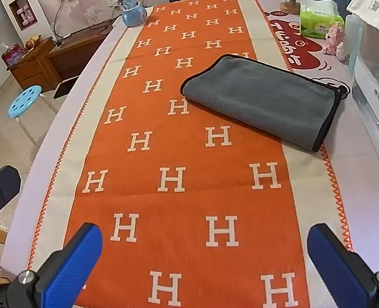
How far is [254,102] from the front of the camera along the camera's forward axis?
0.44 metres

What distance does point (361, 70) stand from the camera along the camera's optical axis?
0.33 m

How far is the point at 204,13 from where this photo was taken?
81.9 centimetres

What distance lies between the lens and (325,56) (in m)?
0.53

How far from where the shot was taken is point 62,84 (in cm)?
232.1

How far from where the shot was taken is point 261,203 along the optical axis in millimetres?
339

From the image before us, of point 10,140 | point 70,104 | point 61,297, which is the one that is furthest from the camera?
point 10,140

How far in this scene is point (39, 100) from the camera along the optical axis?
7.535 feet

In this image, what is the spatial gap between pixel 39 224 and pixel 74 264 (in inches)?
15.86

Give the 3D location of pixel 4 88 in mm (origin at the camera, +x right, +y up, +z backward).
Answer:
(-2879, 985, -2874)

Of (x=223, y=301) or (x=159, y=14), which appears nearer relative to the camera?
(x=223, y=301)

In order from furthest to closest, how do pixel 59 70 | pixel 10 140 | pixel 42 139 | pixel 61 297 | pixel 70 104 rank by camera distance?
pixel 59 70
pixel 10 140
pixel 42 139
pixel 70 104
pixel 61 297

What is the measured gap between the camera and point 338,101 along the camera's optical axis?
0.41 metres

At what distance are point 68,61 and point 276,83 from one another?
240.5 centimetres

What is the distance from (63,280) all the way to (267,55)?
2.036 ft

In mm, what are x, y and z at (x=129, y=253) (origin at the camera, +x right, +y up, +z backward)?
(-90, -146, -333)

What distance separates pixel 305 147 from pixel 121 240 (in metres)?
0.33

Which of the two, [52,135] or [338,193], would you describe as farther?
[52,135]

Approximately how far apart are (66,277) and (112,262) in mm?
282

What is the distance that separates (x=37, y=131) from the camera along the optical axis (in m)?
1.95

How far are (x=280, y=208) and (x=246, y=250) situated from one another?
79 mm

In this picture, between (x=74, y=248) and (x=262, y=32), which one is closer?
(x=74, y=248)

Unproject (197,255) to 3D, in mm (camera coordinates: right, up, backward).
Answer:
(9, -138, -312)
